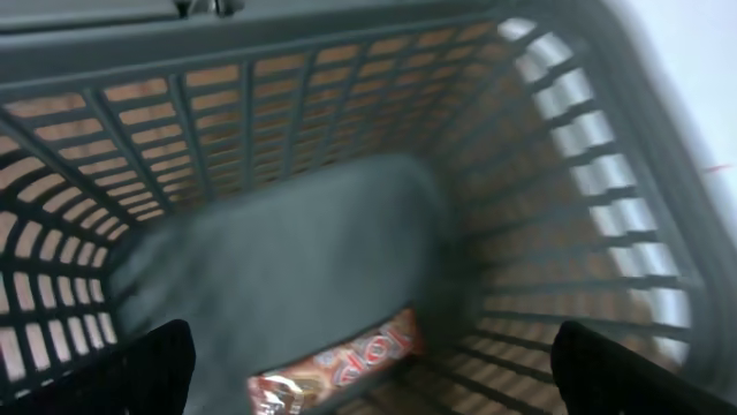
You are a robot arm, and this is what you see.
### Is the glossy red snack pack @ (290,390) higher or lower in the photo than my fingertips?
Lower

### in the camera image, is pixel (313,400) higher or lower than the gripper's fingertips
Lower

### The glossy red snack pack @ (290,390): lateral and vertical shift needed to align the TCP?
76 mm to the left / 236 mm down

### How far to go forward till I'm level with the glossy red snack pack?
Roughly 169 mm

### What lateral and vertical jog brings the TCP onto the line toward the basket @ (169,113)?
112 mm to the left / 28 mm up

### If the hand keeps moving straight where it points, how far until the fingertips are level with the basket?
Roughly 138 mm

